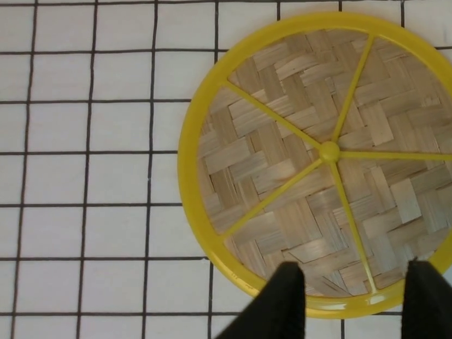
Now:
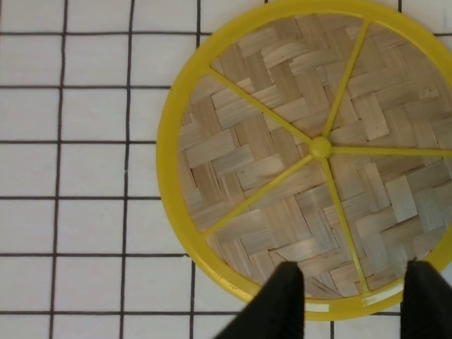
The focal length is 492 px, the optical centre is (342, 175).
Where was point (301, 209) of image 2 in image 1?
[312, 210]
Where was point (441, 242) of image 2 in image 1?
[444, 242]
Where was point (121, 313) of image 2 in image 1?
[143, 314]
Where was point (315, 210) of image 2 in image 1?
[325, 211]
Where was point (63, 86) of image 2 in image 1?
[91, 100]
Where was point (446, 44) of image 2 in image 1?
[446, 56]
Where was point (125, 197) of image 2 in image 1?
[148, 204]
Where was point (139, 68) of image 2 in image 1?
[161, 82]
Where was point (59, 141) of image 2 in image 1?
[88, 152]
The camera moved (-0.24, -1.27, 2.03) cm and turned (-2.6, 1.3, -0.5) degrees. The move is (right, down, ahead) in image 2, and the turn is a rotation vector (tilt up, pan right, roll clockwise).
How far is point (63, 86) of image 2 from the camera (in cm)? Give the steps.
Match in image 1: (91, 100)
Lens distortion: small
With the camera's turn undone = (91, 100) rotated by (2.6, -1.3, 0.5) degrees = (75, 74)
Shift in x = 75 - 63 = 12 px
Pixels from centre = 75 - 342 = -267 px
Depth = (focal length × move right - pixels from centre × move ahead) / shift = (492 × (-0.24) - (-267) × 2.03) / 12 = (-118.08 - (-542.01)) / 12 = 423.93 / 12 = 35.3 cm
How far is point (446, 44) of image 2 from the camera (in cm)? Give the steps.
Match in image 1: (446, 56)
Lens distortion: small
With the camera's turn undone = (446, 56) rotated by (2.6, -1.3, 0.5) degrees = (437, 34)
Shift in y = 34 - 44 = -10 px
Pixels from centre = 34 - 175 = -141 px
Depth = (focal length × move down - pixels from centre × move ahead) / shift = (492 × (-1.27) - (-141) × 2.03) / (-10) = (-624.84 - (-286.23)) / (-10) = -338.61 / (-10) = 33.9 cm
